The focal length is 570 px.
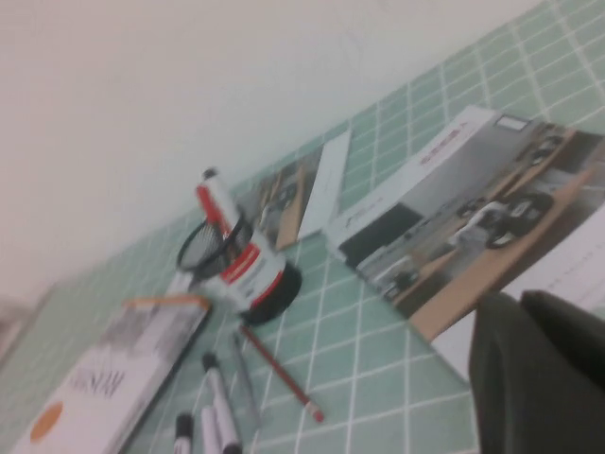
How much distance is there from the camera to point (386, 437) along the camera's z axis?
1.284 feet

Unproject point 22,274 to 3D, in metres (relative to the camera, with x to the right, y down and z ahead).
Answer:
(-0.548, 0.083, 1.158)

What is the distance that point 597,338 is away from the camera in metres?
0.090

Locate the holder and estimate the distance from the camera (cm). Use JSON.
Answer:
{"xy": [248, 274], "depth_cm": 55.3}

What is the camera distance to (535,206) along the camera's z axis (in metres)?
0.448

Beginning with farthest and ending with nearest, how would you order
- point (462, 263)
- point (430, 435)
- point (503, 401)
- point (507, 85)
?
point (507, 85) → point (462, 263) → point (430, 435) → point (503, 401)

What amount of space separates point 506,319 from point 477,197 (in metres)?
0.423

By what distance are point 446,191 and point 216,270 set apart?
0.758 ft

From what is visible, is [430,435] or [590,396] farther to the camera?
[430,435]

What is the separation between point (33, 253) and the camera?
1.106 meters

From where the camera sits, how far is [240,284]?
0.553 m

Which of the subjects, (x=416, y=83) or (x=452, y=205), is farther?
(x=416, y=83)

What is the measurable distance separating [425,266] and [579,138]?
0.532 feet

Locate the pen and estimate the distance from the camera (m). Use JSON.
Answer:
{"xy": [281, 374], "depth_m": 0.508}

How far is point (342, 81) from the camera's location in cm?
79.3

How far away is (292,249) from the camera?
0.664 meters

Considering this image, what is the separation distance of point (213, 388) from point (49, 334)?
2.021ft

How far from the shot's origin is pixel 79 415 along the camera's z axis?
0.630 m

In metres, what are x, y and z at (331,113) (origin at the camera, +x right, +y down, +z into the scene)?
(0.053, -0.174, 0.829)
